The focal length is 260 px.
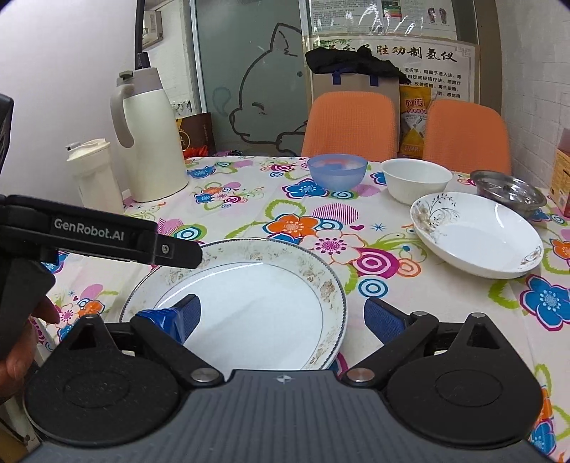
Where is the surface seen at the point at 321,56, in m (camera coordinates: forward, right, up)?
(1.102, 0.173, 0.876)

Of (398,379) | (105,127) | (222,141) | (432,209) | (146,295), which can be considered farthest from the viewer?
(222,141)

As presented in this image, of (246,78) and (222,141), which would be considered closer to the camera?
(246,78)

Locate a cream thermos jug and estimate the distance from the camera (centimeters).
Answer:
(149, 135), 41.3 centimeters

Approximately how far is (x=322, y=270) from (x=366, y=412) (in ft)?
0.524

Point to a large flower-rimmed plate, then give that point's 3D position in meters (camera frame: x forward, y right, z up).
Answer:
[256, 313], at (0.198, -0.023, -0.062)

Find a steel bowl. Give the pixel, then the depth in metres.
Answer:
(509,189), 0.331 metres

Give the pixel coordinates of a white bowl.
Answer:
(414, 180)

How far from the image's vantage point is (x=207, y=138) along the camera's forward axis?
5.508 feet

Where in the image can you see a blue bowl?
(336, 171)

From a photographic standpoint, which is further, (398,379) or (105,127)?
(105,127)

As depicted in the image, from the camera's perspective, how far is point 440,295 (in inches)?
8.32

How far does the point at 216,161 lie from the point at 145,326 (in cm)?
63.4

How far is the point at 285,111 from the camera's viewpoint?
5.001 feet

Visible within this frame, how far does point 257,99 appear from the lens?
1.542 m

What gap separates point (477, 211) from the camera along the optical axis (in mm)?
302

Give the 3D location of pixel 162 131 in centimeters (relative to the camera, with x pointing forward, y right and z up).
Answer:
(42.9, -22.9, 18.7)

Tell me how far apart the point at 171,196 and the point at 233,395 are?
491 mm

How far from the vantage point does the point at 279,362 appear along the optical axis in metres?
0.155

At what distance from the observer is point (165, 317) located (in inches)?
3.81

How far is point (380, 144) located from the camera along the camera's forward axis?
873mm

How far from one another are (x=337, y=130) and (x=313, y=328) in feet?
3.002
